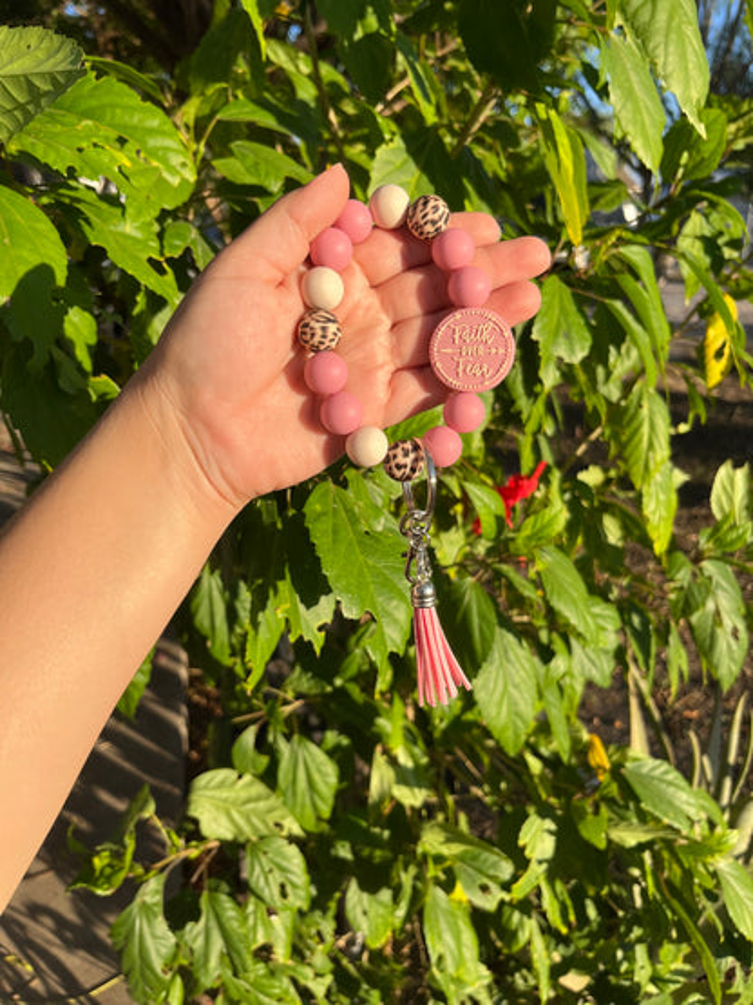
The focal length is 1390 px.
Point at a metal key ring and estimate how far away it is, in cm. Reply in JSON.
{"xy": [429, 493], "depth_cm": 49.8}
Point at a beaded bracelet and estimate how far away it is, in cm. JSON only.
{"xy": [455, 366], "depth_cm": 49.8}
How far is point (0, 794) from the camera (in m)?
0.416
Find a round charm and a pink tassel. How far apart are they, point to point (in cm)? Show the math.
Round charm: pixel (471, 350), depth ≈ 49.4 cm
Pink tassel: pixel (435, 660), depth ≈ 49.4 cm
Gap across the image ≈ 11.1 cm
Depth gap = 49.4 - 49.4 = 0.0 cm
Total distance = √(gap across the image² + depth gap²) = √(11.1² + 0.0²) = 11.1 cm
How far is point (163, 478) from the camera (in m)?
0.466
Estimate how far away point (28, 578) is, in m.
0.433
